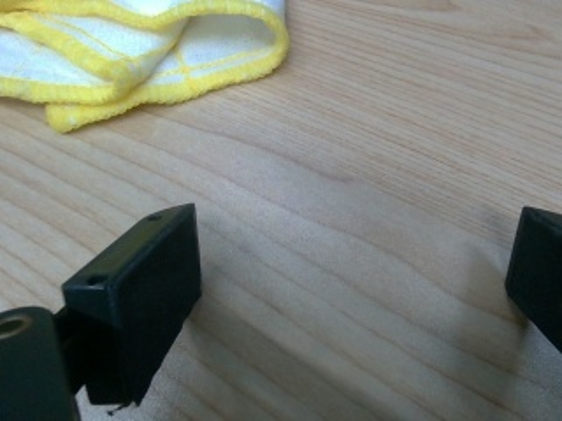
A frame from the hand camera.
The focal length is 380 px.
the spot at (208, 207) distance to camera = 11.4 cm
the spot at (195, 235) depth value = 9.0 cm
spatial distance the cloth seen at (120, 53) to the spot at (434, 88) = 10.8 cm
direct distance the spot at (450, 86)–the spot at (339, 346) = 9.6 cm
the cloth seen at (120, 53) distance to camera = 13.3 cm
